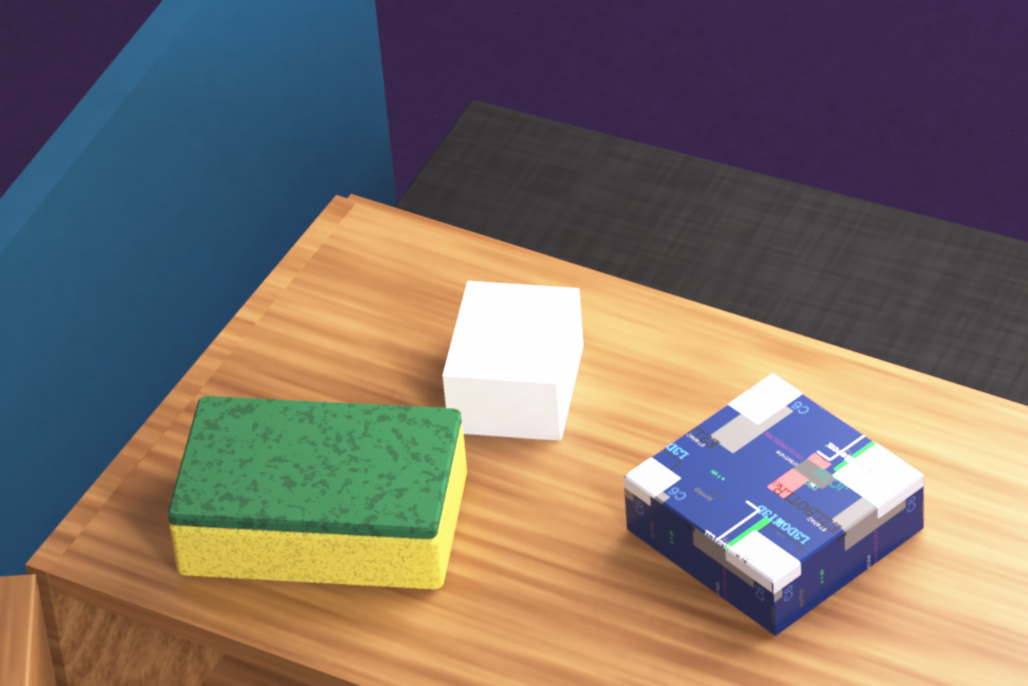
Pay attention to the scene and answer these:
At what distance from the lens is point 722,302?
239.8cm

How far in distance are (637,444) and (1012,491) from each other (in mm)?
139

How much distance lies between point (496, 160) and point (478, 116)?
0.127 feet

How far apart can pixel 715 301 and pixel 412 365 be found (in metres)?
0.65

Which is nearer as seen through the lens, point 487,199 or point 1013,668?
point 1013,668

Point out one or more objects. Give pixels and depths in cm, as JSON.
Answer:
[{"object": "block", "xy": [514, 359], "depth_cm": 172.3}]

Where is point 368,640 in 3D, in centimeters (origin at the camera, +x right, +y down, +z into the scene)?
(-5.2, 10.6, 166.2)

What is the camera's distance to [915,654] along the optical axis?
164.0 cm

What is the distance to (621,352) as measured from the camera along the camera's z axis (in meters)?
1.76

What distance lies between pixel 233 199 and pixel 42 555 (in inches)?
29.29

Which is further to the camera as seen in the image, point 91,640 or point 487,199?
point 487,199

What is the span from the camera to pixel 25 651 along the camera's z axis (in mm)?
1669

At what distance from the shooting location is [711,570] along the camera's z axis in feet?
5.45

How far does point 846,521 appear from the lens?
1.65 meters

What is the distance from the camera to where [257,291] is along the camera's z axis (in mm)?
1802

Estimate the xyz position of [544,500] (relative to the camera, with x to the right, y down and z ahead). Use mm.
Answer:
(11, 58, 1708)

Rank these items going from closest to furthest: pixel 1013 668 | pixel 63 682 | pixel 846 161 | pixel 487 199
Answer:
pixel 1013 668, pixel 63 682, pixel 487 199, pixel 846 161

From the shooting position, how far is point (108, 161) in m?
2.29
